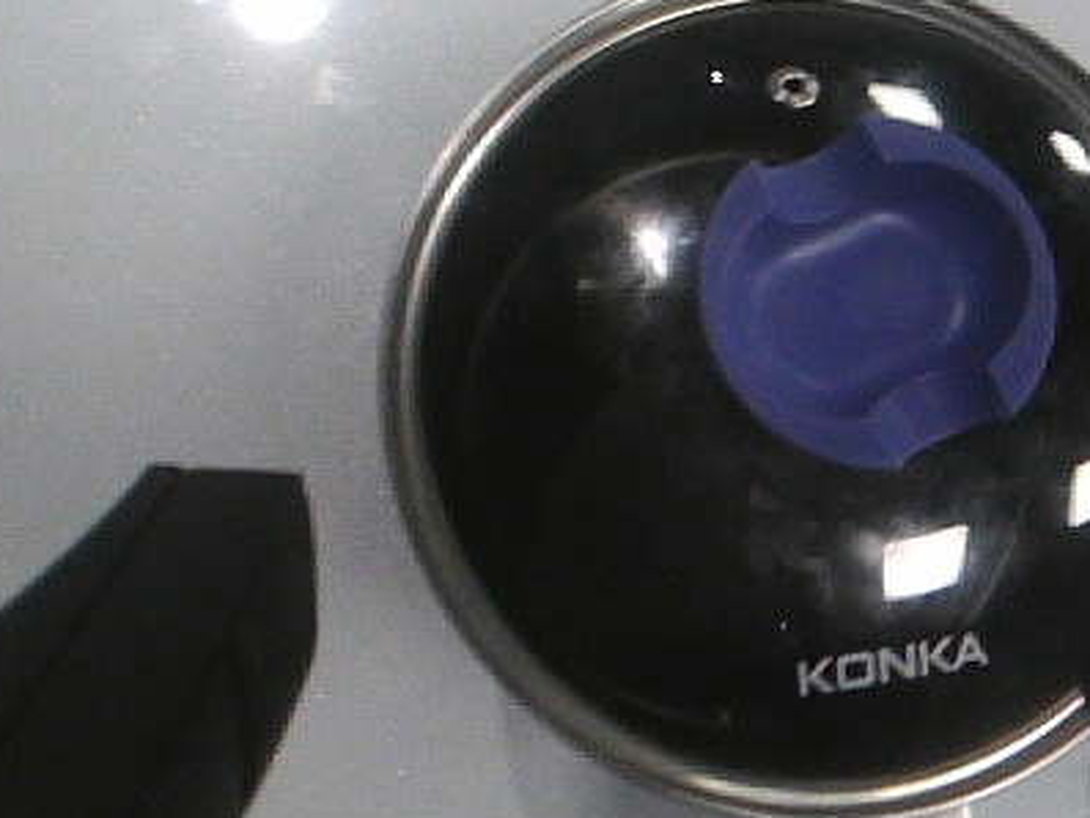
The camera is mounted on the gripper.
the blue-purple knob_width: 61 mm
